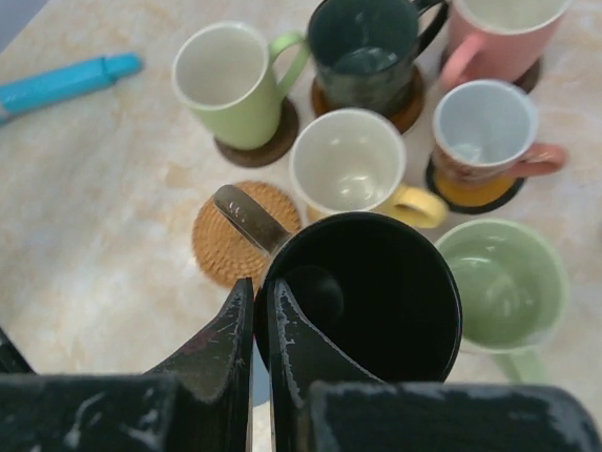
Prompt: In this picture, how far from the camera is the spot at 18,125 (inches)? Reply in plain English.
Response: The distance from the camera to the spot at 18,125 comes out to 20.7 inches.

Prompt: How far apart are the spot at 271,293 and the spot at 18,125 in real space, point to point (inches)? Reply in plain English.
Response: The Euclidean distance from the spot at 271,293 to the spot at 18,125 measures 21.2 inches.

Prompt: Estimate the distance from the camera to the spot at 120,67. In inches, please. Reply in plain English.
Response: The camera sees the spot at 120,67 at a depth of 19.4 inches.

